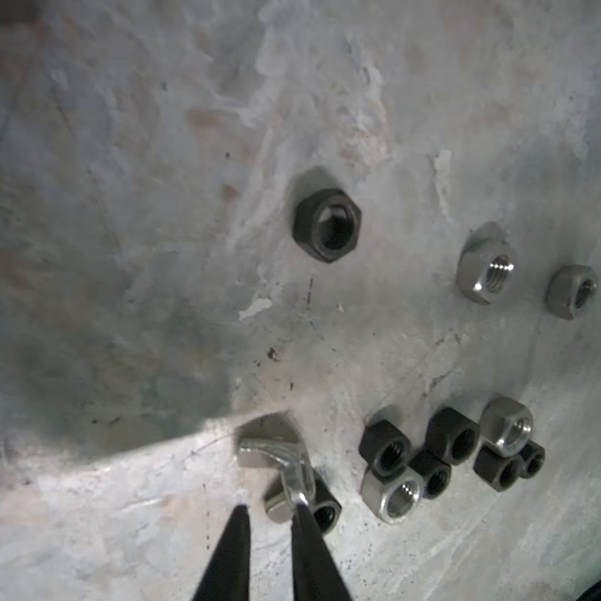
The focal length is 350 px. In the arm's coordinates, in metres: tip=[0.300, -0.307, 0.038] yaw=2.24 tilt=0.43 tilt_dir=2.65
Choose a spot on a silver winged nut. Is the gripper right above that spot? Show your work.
Silver winged nut: pixel (273, 460)
Spot straight below the gripper: (237, 461)
Gap right in the image ≈ 0.011 m
Gap up in the image ≈ 0.001 m
Image right, in the arm's axes = (cos(yaw), sin(yaw)) = (cos(2.24), sin(2.24)) = (-0.620, 0.784)
Image up, in the arm's axes = (-sin(yaw), cos(yaw)) = (-0.784, -0.620)
Move = gap right × image right + gap up × image up = 0.011 × (-0.620, 0.784) + 0.001 × (-0.784, -0.620) = (-0.008, 0.008) m
Target = tip + move = (0.300, -0.307) + (-0.008, 0.008) = (0.292, -0.299) m
Distance to move = √((-0.008)² + 0.008²) = 0.011 m
Lined up (within 0.02 m)? 0.011 < 0.02, so yes
